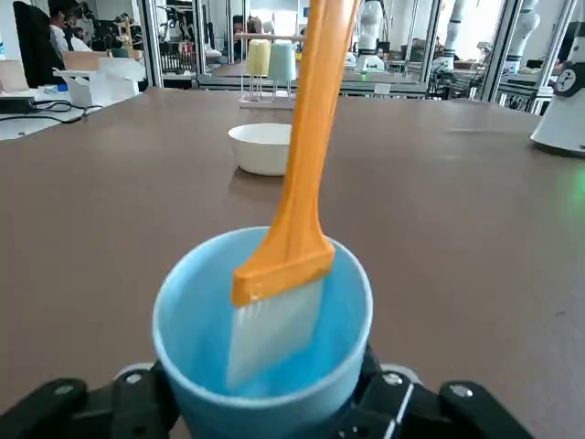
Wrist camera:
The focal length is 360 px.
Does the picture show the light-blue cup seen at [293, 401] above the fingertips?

no

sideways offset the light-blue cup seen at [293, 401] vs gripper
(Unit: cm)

right: 0.9

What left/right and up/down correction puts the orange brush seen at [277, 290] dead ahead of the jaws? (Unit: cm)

right: 0.4; up: 3.6

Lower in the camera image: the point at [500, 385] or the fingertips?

the point at [500, 385]

